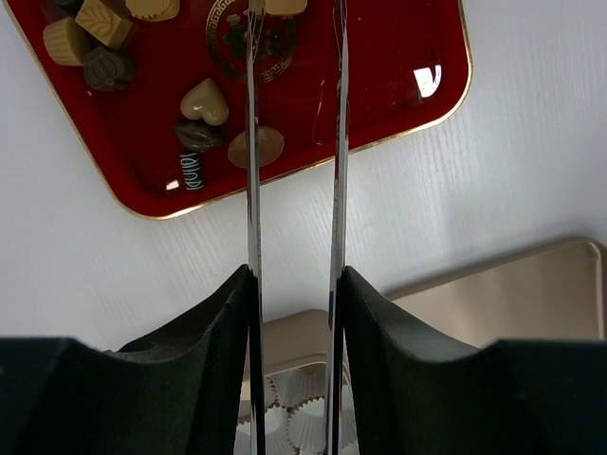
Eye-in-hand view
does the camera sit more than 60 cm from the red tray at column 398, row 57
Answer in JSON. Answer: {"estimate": false}
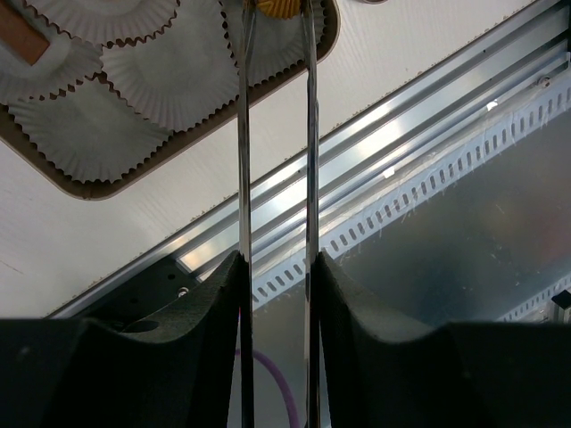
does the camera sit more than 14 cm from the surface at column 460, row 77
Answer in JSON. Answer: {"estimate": true}
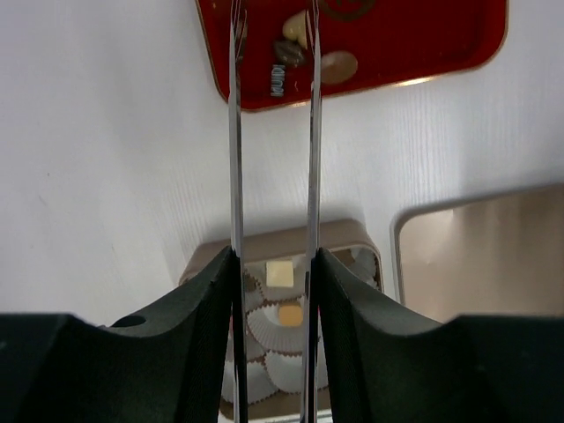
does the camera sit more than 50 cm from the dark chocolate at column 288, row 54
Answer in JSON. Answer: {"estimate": false}
